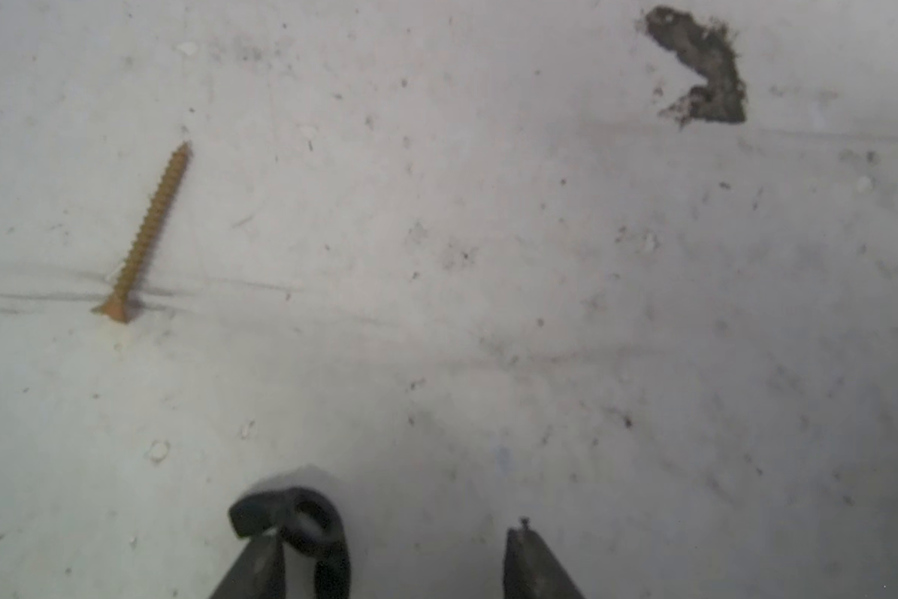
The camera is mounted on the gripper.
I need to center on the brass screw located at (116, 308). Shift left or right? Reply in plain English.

With the gripper as reference, the brass screw sits to the left.

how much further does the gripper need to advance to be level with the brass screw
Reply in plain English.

Along where the gripper points, the separation between its tips and the brass screw is 2.8 cm.

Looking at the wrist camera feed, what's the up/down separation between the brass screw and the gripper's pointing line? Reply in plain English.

The up/down offset of the brass screw from the tool axis, in the end effector's frame, is 3.4 cm up.

